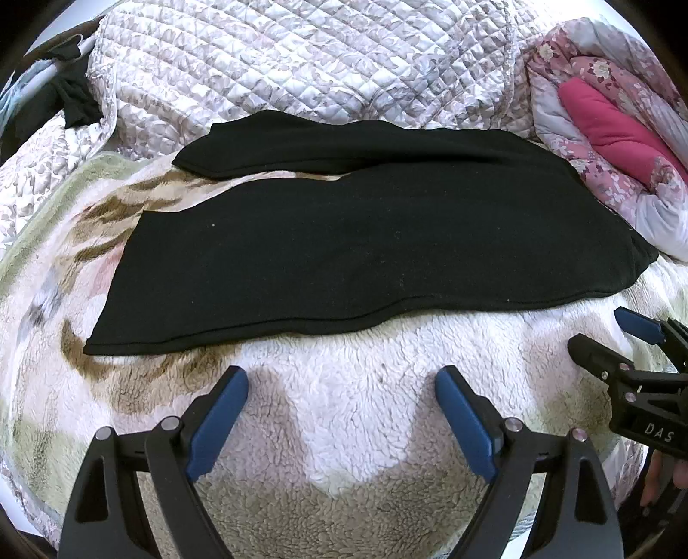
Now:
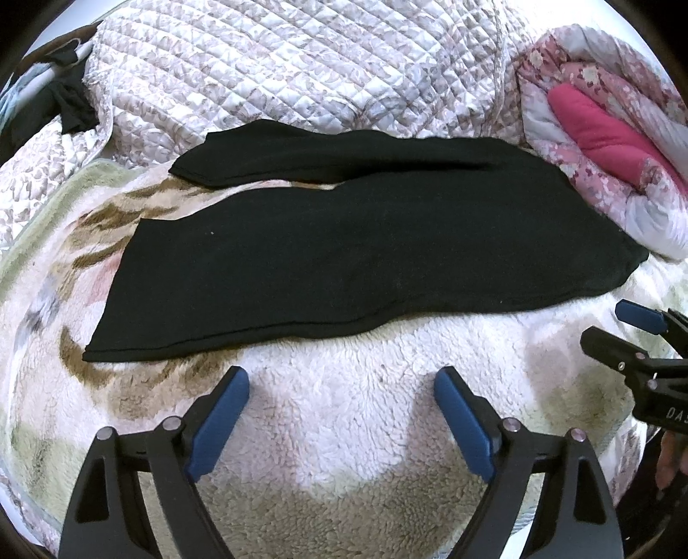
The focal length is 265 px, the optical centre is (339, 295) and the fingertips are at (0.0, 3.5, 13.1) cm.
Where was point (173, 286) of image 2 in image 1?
[174, 278]
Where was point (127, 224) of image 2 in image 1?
[130, 216]
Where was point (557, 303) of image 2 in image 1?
[565, 304]
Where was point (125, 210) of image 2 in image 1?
[128, 202]
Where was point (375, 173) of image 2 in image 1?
[382, 163]
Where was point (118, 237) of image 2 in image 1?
[120, 229]
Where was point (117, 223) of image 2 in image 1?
[120, 215]
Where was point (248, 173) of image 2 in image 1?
[252, 165]
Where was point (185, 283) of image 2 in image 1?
[185, 274]
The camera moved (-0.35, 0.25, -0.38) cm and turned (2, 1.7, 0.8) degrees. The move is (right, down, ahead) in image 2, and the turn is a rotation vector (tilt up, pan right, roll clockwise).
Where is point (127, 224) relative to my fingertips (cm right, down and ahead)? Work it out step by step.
Same point in image 1: (130, 216)
Lens distortion: too large to triangulate
Depth ~ 19.7 cm
Right of the camera ~ -21.5 cm
Down from the camera ~ -7.2 cm
From the fingertips = (right, down, depth) - fingertips = (-21.5, -7.2, 19.7) - (0.0, 3.5, 13.1) = (-21.5, -10.7, 6.6) cm
Would closing now pinch that exact spot? no
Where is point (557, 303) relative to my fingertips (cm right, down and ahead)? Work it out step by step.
Same point in image 1: (565, 304)
Lens distortion: too large to triangulate
Depth ~ 14.0 cm
Right of the camera ~ 15.4 cm
Down from the camera ~ 0.6 cm
From the fingertips = (right, down, depth) - fingertips = (15.4, 0.6, 14.0) - (0.0, 3.5, 13.1) = (15.4, -2.9, 0.9) cm
Would closing now pinch that exact spot? no
